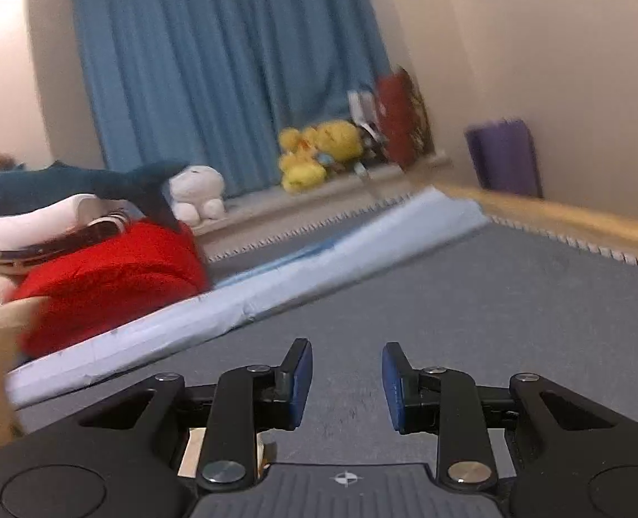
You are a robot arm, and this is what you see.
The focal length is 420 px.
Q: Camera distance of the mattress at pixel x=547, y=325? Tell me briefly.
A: Around 0.528 meters.
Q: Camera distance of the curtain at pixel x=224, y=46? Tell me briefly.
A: Around 1.961 meters.
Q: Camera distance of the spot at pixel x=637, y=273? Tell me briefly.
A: Around 0.550 meters.
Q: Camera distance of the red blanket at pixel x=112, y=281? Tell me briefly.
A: Around 0.943 meters.
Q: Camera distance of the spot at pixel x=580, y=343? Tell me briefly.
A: Around 0.462 meters.
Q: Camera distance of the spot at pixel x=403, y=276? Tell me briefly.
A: Around 0.883 meters.
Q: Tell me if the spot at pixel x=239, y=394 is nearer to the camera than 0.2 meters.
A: Yes.
